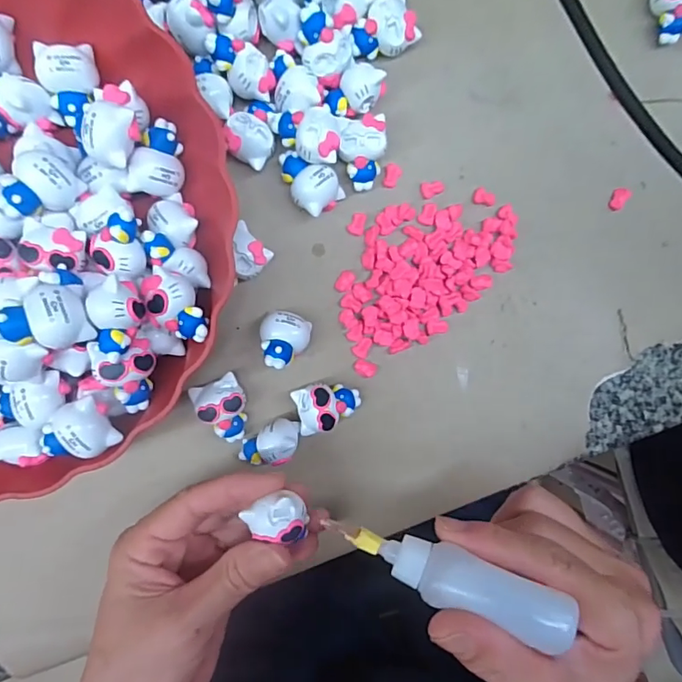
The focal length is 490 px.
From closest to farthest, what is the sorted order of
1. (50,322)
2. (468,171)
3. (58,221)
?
(50,322), (58,221), (468,171)

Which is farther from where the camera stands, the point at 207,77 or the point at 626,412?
the point at 626,412

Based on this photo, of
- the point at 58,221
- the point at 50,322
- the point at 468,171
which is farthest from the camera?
the point at 468,171

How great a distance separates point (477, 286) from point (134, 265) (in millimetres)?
178

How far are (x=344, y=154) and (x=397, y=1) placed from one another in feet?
0.26

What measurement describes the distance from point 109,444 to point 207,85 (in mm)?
176

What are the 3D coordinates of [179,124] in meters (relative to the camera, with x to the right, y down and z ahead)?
(-0.078, -0.104, 0.247)

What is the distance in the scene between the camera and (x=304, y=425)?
0.848ft

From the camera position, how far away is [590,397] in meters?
0.28

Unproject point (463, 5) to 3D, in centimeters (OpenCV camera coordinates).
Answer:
(6.6, -17.9, 27.5)

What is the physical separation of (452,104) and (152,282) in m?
0.19

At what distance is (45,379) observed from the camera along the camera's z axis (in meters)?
0.22

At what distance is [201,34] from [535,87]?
174 millimetres

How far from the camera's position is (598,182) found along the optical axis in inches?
11.07

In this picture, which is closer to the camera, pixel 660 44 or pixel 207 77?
pixel 207 77

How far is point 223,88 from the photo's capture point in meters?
0.25

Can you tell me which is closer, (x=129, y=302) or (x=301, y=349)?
(x=129, y=302)

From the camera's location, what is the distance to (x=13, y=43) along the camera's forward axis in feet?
0.81

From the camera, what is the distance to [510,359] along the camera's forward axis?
0.28 meters

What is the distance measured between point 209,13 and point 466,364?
8.60 inches

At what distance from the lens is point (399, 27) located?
0.26 m

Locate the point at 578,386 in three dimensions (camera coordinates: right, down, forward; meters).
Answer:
(0.139, 0.027, 0.282)

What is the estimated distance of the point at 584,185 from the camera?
0.28 meters
